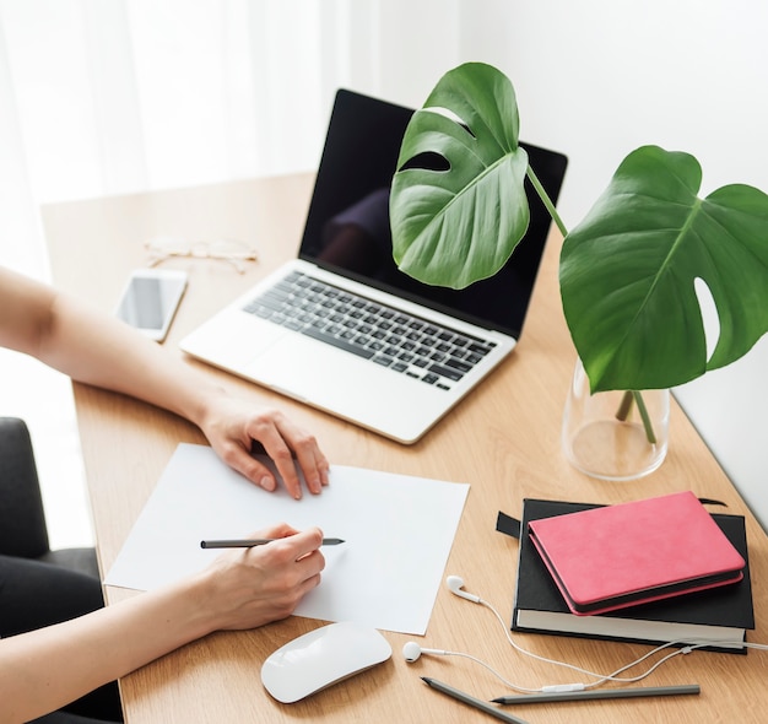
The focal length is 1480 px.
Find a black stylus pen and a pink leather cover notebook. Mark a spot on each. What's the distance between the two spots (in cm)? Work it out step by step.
Black stylus pen: at (596, 693), depth ≈ 121.2 cm
Pink leather cover notebook: at (634, 552), depth ≈ 127.4 cm
Gap across the image ≈ 11.6 cm
Depth gap = 127.4 − 121.2 = 6.2 cm
Total distance = √(gap across the image² + depth gap²) = √(11.6² + 6.2²) = 13.2 cm
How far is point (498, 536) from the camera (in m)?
1.37
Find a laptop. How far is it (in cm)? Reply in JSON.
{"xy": [372, 302], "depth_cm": 168.0}
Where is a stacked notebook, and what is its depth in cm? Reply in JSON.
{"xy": [634, 573], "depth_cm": 125.0}
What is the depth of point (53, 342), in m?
1.57
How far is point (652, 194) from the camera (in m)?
1.16
